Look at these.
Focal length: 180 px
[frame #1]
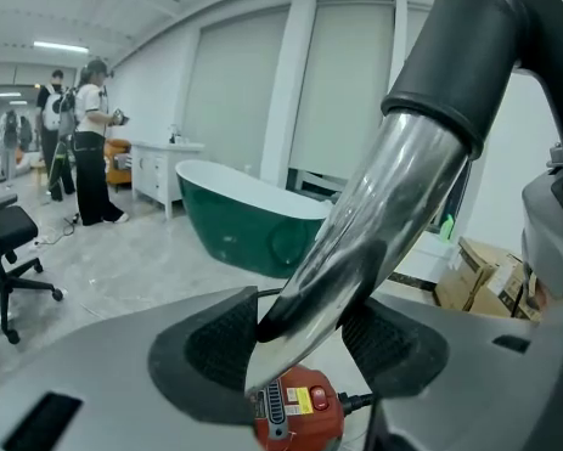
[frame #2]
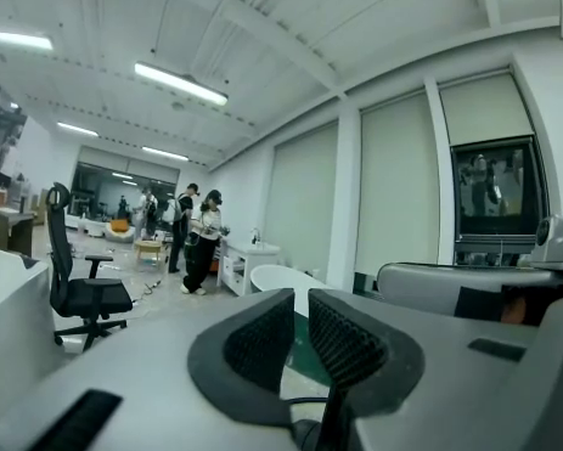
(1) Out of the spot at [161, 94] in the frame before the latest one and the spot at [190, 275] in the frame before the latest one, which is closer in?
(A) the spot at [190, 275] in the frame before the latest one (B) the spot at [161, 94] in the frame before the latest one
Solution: A
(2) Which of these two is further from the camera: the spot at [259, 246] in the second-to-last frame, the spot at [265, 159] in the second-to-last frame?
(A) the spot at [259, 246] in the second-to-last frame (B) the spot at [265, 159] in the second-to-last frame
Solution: B
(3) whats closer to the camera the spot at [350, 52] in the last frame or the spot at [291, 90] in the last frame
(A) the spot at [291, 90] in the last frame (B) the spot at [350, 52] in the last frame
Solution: B
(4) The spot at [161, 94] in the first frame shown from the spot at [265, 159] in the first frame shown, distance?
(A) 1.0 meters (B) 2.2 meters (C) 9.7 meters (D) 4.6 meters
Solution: B
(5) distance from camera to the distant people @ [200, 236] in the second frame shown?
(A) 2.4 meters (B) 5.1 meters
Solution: A
